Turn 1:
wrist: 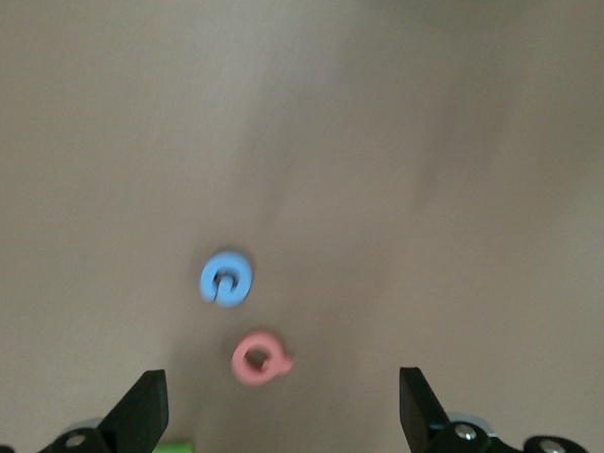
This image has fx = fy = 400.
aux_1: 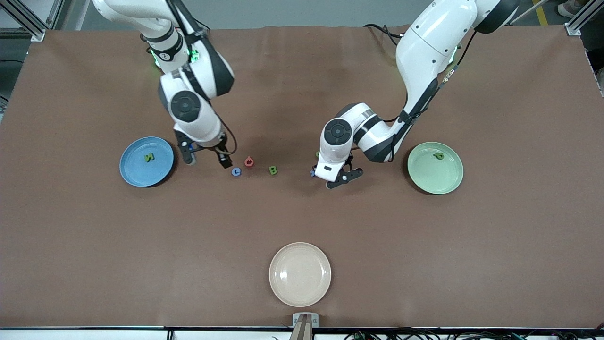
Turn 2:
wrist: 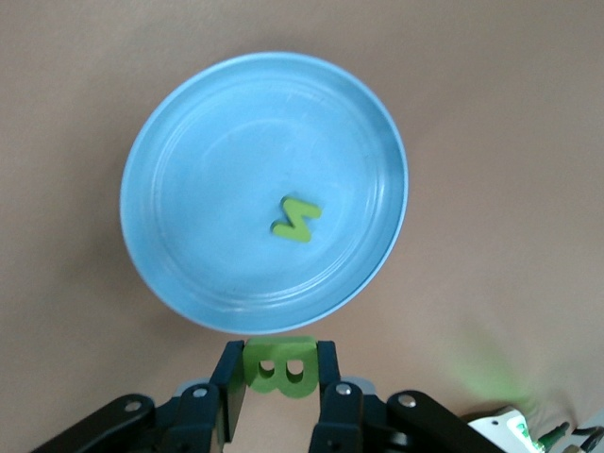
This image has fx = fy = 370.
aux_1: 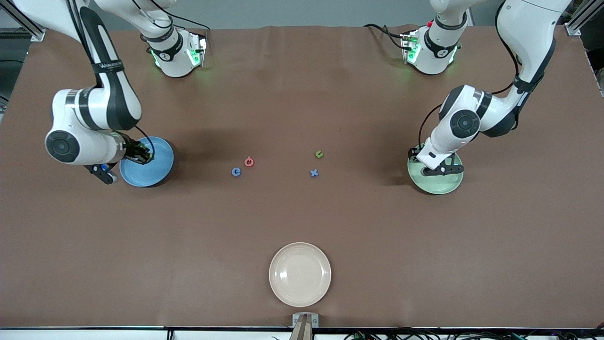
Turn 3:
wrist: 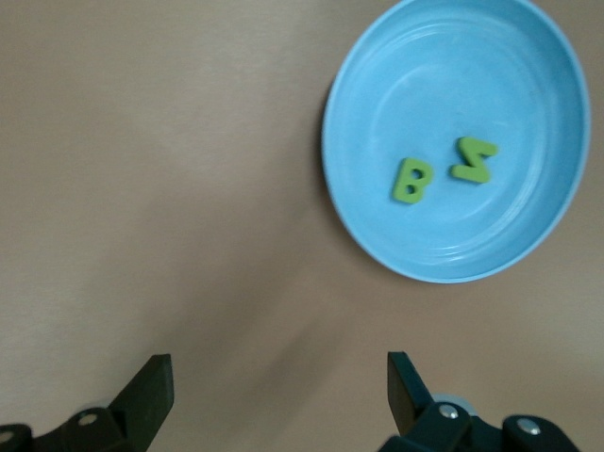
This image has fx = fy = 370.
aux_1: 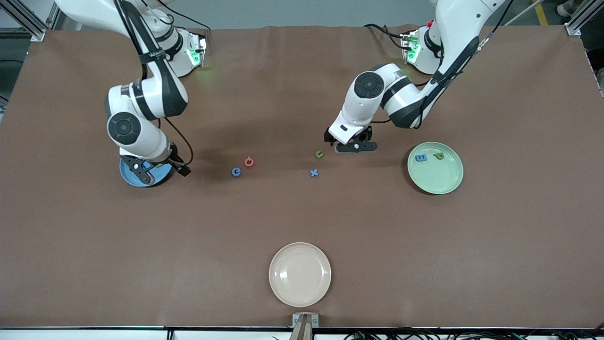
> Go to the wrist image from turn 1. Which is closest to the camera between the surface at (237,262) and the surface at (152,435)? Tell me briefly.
Pretty sure it's the surface at (152,435).
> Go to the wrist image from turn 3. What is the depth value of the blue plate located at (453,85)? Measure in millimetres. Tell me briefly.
Roughly 260 millimeters from the viewpoint.
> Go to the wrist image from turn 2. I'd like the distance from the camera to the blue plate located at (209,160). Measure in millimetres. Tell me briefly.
That's 240 millimeters.
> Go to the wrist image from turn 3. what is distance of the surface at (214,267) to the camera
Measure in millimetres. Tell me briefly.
About 255 millimeters.
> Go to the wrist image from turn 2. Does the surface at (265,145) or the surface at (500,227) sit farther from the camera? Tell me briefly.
The surface at (500,227) is farther.
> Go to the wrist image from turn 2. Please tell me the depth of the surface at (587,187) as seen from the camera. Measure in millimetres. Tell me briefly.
I'd say 371 millimeters.
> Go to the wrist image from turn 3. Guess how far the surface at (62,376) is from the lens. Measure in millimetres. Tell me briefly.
The depth is 248 millimeters.
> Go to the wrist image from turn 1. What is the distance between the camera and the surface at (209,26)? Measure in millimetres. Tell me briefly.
Looks like 237 millimeters.
